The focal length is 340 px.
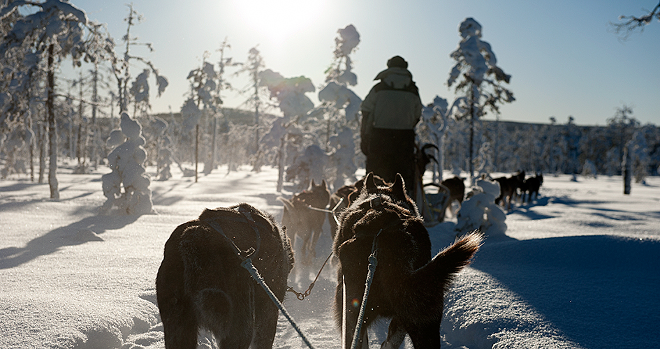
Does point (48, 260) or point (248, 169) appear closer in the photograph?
point (48, 260)

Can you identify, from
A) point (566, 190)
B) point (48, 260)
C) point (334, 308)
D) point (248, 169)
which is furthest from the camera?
point (248, 169)

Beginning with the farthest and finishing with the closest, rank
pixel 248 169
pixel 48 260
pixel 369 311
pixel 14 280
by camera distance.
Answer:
pixel 248 169, pixel 48 260, pixel 14 280, pixel 369 311

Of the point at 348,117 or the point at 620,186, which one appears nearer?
the point at 348,117

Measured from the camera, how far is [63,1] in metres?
10.8

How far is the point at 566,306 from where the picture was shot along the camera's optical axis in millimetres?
3318

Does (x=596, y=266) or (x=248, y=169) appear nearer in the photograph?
(x=596, y=266)

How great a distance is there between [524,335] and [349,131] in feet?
56.0

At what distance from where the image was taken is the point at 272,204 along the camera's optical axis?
44.1 feet

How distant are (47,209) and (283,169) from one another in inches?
465

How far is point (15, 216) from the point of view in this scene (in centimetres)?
862

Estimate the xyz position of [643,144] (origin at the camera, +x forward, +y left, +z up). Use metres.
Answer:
(40.59, -36.95, 3.50)

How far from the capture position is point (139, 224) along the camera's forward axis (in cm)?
873

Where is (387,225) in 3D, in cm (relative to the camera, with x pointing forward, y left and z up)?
(234, -39, -35)

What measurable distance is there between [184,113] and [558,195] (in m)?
27.4

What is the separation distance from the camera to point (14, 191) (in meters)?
13.8

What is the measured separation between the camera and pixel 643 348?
2.55 m

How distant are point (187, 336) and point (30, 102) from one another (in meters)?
15.0

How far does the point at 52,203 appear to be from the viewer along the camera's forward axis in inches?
420

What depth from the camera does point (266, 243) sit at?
7.87ft

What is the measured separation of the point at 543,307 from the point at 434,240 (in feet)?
13.8

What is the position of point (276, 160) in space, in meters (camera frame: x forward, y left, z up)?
(26.69, 4.11, 1.06)

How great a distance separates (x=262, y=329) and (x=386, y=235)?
3.34 ft
